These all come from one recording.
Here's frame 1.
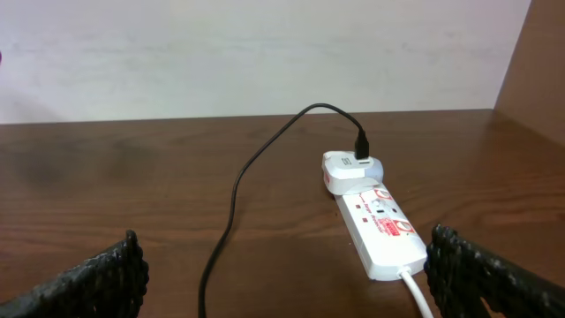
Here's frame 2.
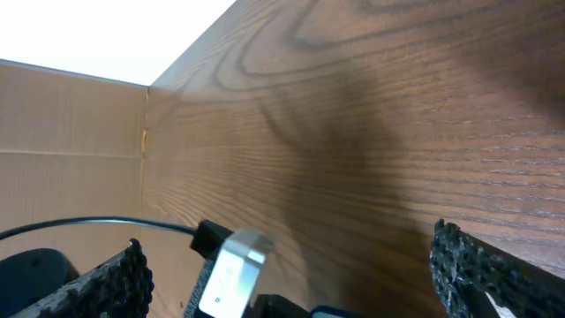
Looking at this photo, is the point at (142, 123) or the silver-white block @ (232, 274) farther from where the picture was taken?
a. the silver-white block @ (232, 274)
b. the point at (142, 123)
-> b. the point at (142, 123)
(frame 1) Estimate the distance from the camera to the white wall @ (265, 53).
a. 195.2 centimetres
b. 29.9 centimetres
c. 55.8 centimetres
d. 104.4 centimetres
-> c. 55.8 centimetres
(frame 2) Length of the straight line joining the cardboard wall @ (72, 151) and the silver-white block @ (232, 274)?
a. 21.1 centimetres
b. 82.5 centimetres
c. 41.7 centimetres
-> b. 82.5 centimetres
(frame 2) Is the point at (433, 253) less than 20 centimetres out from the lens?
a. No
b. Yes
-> b. Yes
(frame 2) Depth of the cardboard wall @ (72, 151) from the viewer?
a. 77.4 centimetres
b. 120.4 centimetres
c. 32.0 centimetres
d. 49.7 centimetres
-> a. 77.4 centimetres
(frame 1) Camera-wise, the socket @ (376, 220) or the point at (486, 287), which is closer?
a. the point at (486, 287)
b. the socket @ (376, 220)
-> a. the point at (486, 287)
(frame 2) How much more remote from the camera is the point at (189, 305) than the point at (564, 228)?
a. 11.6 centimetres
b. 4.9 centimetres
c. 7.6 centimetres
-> b. 4.9 centimetres
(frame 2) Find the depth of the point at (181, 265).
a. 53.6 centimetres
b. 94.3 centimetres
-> a. 53.6 centimetres
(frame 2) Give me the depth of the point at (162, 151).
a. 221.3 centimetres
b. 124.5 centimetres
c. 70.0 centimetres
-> c. 70.0 centimetres
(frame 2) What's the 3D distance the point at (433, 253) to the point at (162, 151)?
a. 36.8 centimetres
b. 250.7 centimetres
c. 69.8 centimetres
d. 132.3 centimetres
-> c. 69.8 centimetres
